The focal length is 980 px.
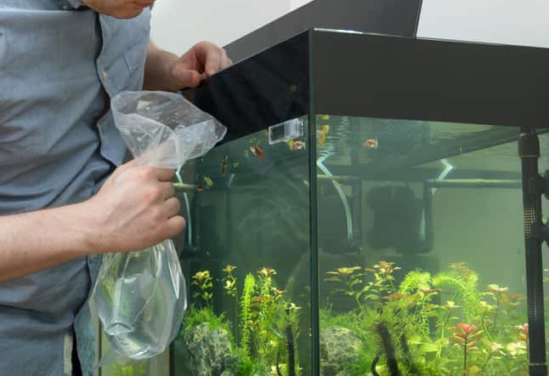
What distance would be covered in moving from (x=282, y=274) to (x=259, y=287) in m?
0.09

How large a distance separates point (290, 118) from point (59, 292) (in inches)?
18.3

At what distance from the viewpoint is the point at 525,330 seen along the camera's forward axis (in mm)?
1709

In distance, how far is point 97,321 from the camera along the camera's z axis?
1804 millimetres

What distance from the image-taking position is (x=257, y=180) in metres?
1.72

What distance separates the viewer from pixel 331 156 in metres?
1.55

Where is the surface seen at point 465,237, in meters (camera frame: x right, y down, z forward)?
(0.32, 0.08, 1.65)

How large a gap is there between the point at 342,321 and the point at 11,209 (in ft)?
1.78

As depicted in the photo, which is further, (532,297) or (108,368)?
(108,368)

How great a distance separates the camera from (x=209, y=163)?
1.89 m

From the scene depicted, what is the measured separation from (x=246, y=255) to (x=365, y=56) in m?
0.43

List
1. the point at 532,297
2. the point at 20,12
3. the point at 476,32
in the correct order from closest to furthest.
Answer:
the point at 20,12 → the point at 532,297 → the point at 476,32

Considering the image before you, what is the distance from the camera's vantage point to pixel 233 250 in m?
1.80

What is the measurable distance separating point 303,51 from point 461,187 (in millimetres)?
369

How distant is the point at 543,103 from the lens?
1748 millimetres

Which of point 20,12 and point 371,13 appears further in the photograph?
point 371,13

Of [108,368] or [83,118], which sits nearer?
[83,118]

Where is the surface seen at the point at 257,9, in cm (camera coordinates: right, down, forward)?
(-5, -54, 295)

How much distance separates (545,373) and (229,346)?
21.8 inches

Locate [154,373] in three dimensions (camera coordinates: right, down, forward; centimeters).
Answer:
(-24, 37, 198)

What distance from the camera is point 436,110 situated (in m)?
1.63

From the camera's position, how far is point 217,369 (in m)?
1.79

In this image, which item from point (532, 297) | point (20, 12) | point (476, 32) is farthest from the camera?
point (476, 32)
